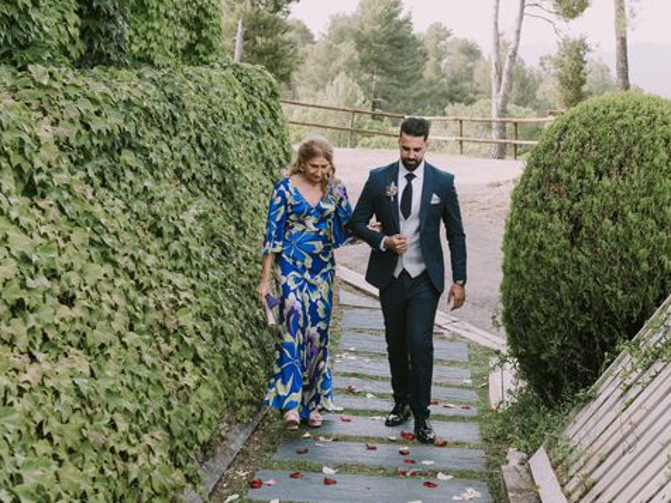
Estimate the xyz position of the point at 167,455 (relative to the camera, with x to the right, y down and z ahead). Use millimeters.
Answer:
(-778, 944, 4526)

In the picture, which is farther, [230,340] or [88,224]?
[230,340]

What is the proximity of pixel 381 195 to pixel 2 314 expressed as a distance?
9.51ft

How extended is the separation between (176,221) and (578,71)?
85.1 feet

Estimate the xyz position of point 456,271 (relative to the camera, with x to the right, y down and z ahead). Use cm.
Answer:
(75, 12, 601)

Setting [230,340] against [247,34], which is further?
[247,34]

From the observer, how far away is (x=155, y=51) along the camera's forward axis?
7.51 m

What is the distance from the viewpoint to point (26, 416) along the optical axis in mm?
3476

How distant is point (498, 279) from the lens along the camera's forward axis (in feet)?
38.2

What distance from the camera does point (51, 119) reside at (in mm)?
4444

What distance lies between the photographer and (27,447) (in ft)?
11.2

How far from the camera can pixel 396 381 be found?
20.9ft

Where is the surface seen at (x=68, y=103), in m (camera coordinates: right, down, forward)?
(-1.25, -0.69, 4.57)

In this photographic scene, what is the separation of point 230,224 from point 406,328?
5.28 ft

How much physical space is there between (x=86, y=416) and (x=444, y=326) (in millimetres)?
6083

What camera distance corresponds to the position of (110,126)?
16.0ft

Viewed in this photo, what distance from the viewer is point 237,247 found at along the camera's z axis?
22.5ft

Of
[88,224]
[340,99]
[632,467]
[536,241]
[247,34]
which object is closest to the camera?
[632,467]

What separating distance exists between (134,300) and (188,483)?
3.22ft

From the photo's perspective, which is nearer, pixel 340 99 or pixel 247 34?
pixel 247 34

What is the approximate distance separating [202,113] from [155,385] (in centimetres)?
256

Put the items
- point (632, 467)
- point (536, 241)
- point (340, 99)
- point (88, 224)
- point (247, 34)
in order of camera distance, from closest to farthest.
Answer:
point (632, 467), point (88, 224), point (536, 241), point (247, 34), point (340, 99)

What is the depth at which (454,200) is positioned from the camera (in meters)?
5.98
